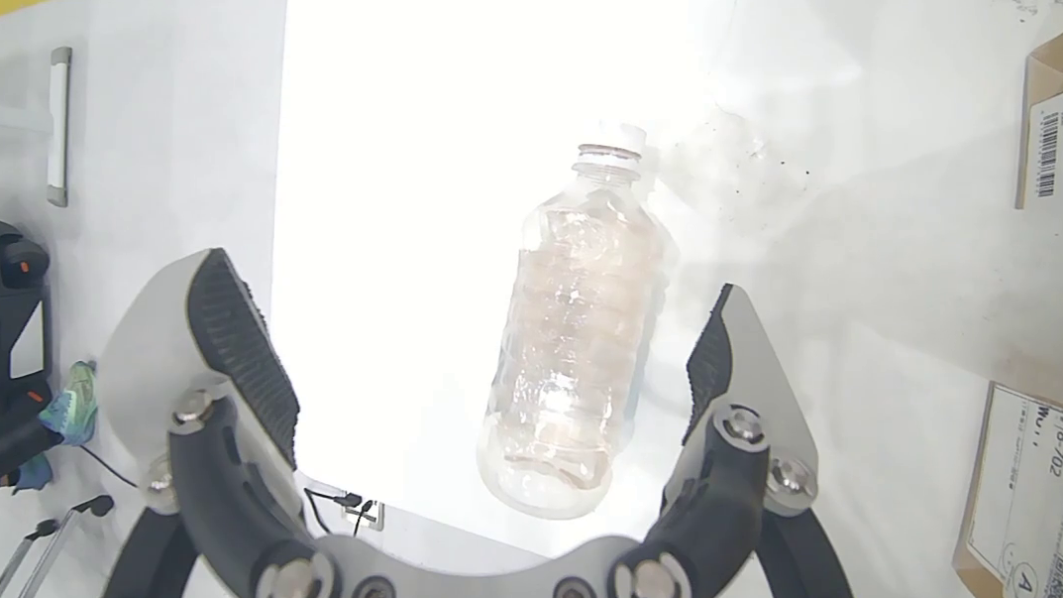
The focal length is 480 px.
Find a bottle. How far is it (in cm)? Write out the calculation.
Location: (590, 252)
Edge pixels: (536, 514), (617, 125)
Apparent size = √((617 - 536)² + (514 - 125)²) = 397 px
Actual size ≈ 18.2 cm
Depth = focal length × actual size / apparent size = 480 × 18.2 / 397 = 22.0 cm
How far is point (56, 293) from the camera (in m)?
1.406
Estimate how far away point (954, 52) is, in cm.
19.5
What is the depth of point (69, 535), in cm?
144.5
